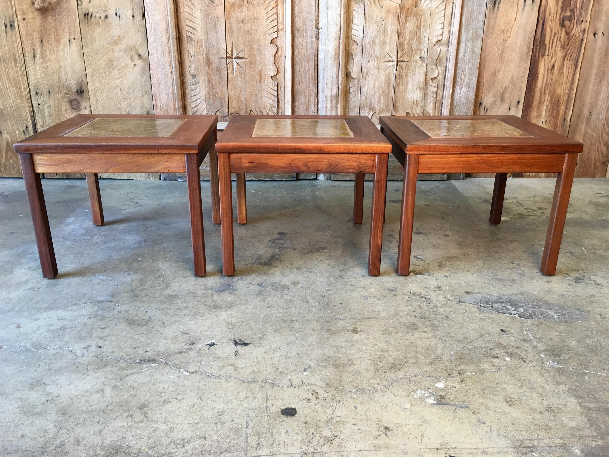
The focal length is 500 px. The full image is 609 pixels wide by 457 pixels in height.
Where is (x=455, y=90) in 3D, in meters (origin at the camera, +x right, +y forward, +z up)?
(0.93, 3.07, 0.85)

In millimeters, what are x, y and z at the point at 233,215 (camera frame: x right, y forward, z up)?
(-384, 2680, 70)

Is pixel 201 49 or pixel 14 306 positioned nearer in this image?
pixel 14 306

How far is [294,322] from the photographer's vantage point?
172cm

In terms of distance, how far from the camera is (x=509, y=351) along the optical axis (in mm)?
1571

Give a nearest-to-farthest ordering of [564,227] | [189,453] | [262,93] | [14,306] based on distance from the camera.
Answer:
1. [189,453]
2. [14,306]
3. [564,227]
4. [262,93]

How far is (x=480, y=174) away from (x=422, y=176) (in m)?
0.44

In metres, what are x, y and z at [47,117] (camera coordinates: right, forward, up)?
(-1.59, 3.08, 0.68)

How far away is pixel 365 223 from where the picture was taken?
2607 mm

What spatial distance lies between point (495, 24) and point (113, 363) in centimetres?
277

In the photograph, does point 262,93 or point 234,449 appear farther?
point 262,93

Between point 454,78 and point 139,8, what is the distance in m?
1.91

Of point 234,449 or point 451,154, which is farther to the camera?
point 451,154

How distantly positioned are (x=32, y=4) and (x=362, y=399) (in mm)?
2870

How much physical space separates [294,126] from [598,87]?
85.5 inches

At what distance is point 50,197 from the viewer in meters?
2.92

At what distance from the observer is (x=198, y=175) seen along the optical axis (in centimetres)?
189

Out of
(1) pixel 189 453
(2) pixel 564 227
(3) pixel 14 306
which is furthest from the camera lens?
(2) pixel 564 227

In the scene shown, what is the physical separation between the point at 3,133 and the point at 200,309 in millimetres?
2180

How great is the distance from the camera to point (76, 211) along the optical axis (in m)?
2.72

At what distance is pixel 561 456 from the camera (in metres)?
1.19

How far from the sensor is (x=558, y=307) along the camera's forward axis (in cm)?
183

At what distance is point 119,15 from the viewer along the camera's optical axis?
9.52ft
